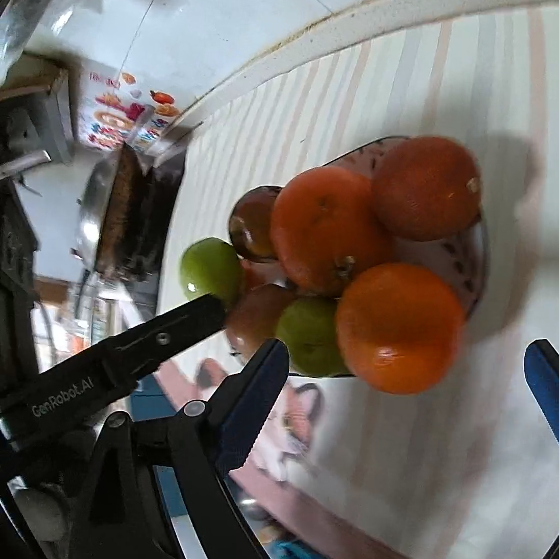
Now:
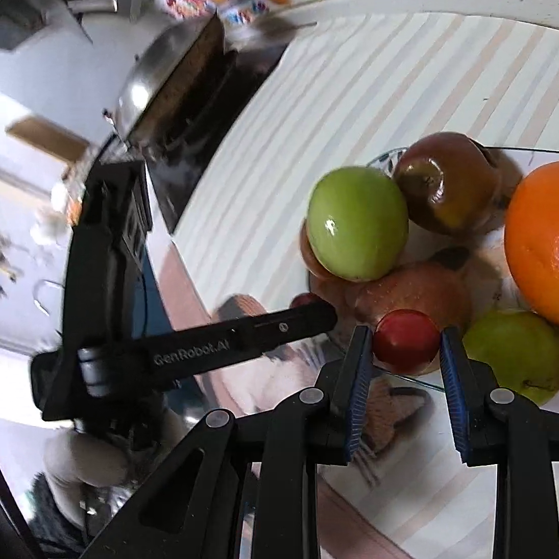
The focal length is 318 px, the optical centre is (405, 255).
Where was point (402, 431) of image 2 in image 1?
[314, 420]
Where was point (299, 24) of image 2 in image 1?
[193, 126]
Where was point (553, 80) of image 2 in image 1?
[346, 95]
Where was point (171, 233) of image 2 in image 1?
hidden
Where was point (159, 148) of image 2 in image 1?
[126, 269]
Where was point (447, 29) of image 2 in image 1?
[278, 90]
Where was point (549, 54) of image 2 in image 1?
[343, 72]
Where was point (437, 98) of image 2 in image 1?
[276, 154]
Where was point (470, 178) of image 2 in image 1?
[265, 214]
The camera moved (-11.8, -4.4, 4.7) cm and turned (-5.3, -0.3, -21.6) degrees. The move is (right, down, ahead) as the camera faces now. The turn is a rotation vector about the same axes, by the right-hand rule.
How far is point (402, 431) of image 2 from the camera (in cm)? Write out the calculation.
Same point in image 1: (314, 420)
Lens distortion: too large to triangulate
Depth by eye ~ 20.2 cm
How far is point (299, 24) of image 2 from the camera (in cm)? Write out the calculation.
Same point in image 1: (193, 126)
Lens distortion: too large to triangulate
Depth by eye ~ 46.3 cm
